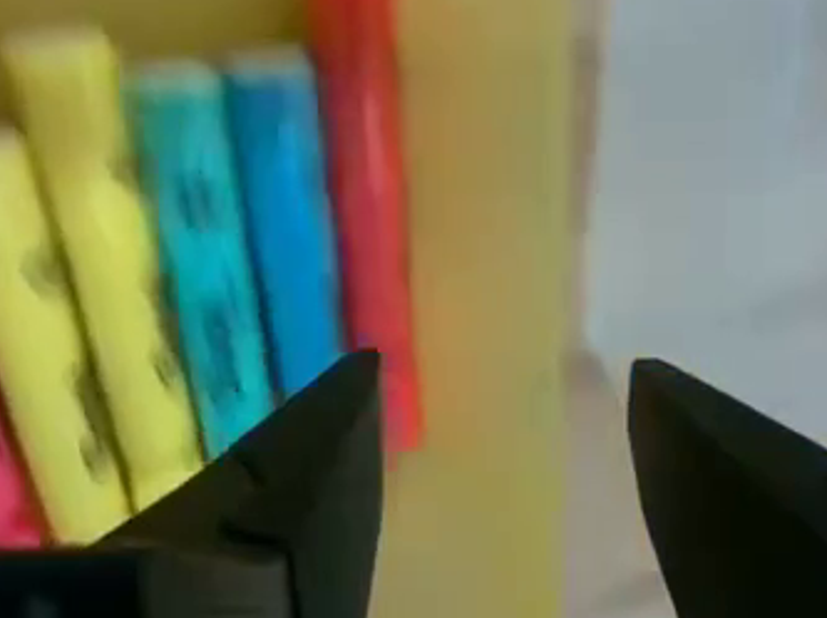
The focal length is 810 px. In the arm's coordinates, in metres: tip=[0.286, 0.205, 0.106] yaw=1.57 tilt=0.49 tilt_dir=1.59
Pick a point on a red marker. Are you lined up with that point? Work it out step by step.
Red marker: at (363, 170)
Where the gripper would land: (328, 238)
Gap right in the picture: about 0.009 m
Gap up in the picture: about 0.013 m
Picture right, in the arm's axes = (cos(yaw), sin(yaw)) = (cos(1.57), sin(1.57)) = (0.001, 1.000)
Picture up, in the arm's axes = (-sin(yaw), cos(yaw)) = (-1.000, 0.001)
Move = gap right * picture right + gap up * picture up = 0.009 * (0.001, 1.000) + 0.013 * (-1.000, 0.001) = (-0.013, 0.009) m
New position = tip + move = (0.286, 0.205) + (-0.013, 0.009) = (0.273, 0.214) m
Length of the move = sqrt((-0.013)^2 + 0.009^2) = 0.016 m
Lined up (within 0.02 m)? 0.016 < 0.02, so yes
